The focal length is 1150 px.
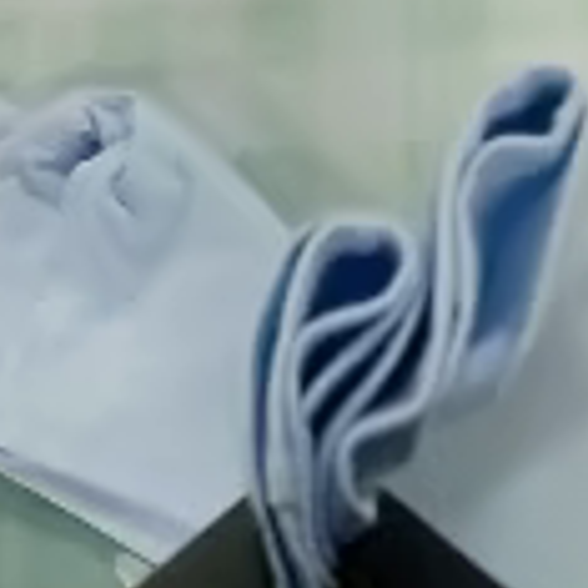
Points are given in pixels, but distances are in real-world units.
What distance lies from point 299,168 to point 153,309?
3.68 inches

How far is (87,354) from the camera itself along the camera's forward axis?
54.3 cm

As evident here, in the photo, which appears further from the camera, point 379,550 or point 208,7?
point 208,7

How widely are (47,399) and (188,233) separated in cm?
10.5

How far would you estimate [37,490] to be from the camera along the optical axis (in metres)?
0.54

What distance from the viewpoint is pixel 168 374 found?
0.52m

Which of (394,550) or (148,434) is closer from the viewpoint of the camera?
(394,550)

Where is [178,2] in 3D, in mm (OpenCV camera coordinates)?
(-56, -141, 556)

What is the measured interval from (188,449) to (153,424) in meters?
0.02

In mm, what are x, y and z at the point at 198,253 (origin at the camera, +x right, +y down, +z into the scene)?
(-43, -18, 523)

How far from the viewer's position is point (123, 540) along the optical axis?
0.52 m

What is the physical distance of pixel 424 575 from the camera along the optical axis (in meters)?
0.15

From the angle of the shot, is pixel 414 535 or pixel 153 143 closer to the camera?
pixel 414 535

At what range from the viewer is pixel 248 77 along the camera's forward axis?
21.00 inches

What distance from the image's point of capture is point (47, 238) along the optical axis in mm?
562

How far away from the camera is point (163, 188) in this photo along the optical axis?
532mm

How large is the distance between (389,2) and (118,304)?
0.19 m

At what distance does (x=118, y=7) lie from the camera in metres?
0.57

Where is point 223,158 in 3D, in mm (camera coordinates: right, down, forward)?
(-32, -62, 527)

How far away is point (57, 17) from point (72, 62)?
2.8cm

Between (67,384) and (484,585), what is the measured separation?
16.39 inches
